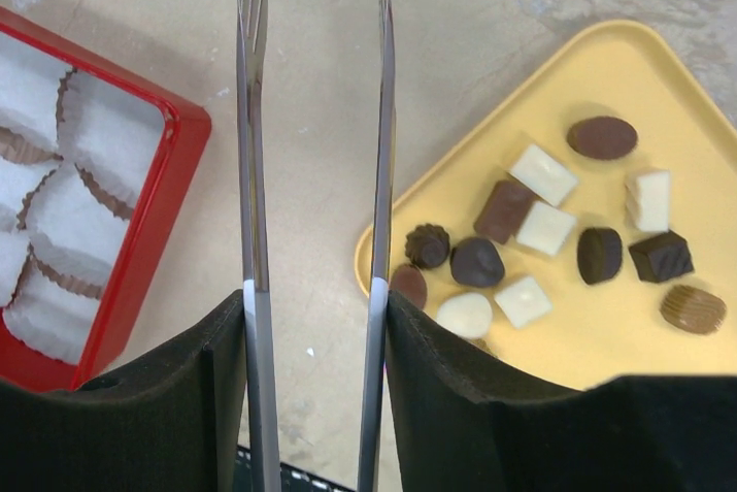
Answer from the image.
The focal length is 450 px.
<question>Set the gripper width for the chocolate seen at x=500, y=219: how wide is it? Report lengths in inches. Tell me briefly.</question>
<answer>It's about 1.0 inches across.</answer>
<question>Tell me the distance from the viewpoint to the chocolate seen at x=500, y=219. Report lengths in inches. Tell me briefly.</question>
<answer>Looks like 10.5 inches.</answer>
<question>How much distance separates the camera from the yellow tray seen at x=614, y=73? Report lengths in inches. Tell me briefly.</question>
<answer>Depth: 10.1 inches.</answer>
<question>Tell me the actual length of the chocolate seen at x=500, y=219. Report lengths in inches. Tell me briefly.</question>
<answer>Best guess, 1.5 inches.</answer>
